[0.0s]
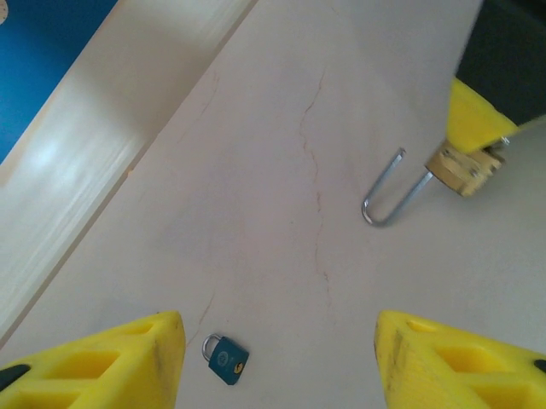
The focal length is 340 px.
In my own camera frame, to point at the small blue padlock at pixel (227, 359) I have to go down.
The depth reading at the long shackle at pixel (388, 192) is 9.1 inches.
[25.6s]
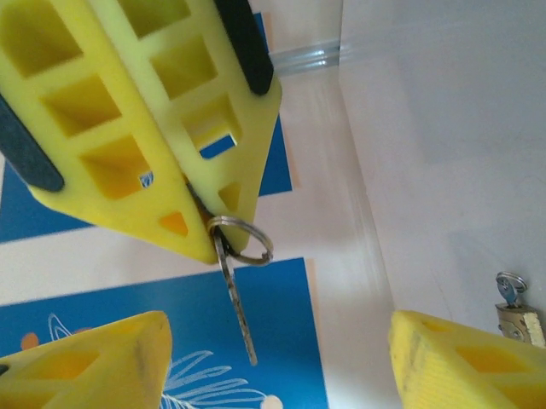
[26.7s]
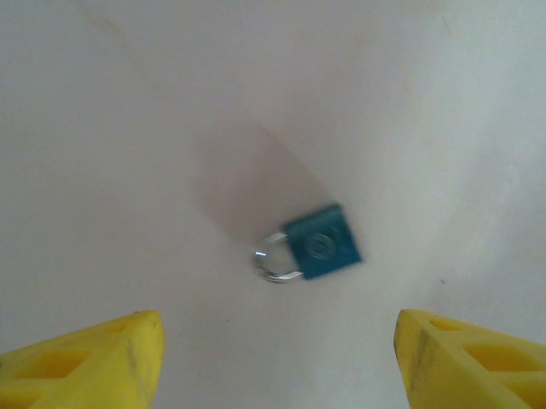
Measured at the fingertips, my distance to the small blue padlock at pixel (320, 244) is 1.7 inches.
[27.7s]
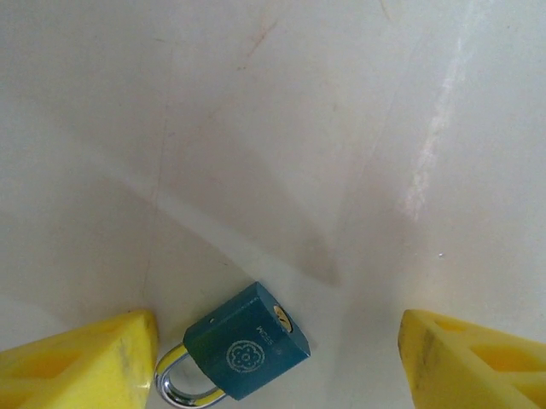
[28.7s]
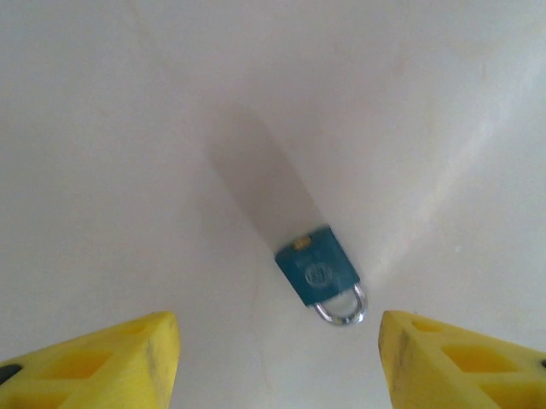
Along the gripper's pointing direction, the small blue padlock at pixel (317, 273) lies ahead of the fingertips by 1.3 inches.
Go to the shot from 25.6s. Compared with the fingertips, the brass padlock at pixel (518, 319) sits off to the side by 5.0 inches right.
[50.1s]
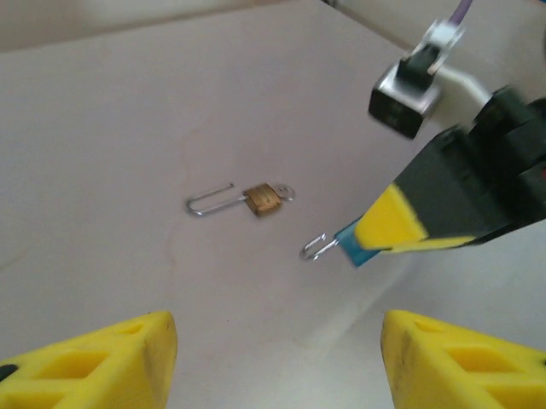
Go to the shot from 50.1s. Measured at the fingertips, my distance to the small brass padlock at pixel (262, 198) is 8.7 inches.
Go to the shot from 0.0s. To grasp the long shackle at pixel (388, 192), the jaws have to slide right.
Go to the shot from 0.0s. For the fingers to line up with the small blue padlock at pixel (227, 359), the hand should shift 1.4 inches left.
